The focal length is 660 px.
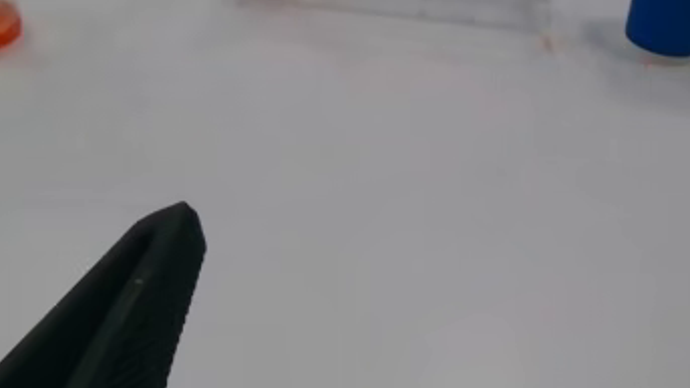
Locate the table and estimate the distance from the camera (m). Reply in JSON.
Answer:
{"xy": [431, 208], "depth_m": 0.348}

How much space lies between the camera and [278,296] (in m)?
0.296

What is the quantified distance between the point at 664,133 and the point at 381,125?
0.187 m

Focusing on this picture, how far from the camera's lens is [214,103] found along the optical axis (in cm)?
42.0

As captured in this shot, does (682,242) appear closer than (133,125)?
Yes

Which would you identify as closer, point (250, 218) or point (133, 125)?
point (250, 218)

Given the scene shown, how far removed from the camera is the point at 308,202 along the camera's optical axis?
0.349 metres

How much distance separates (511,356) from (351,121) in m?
0.191

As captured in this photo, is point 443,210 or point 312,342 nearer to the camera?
point 312,342

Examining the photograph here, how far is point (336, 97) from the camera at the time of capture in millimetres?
430

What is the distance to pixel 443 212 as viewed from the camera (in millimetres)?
346

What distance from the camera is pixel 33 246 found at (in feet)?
1.038

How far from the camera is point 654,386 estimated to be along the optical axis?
0.261 meters

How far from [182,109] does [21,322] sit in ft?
0.564

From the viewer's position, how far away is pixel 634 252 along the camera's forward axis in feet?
1.072

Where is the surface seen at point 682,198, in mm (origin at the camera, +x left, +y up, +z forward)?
(-196, -2, 364)

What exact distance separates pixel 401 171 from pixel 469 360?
132 mm

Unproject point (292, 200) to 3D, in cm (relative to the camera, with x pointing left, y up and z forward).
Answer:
(2.7, -0.4, 34.9)
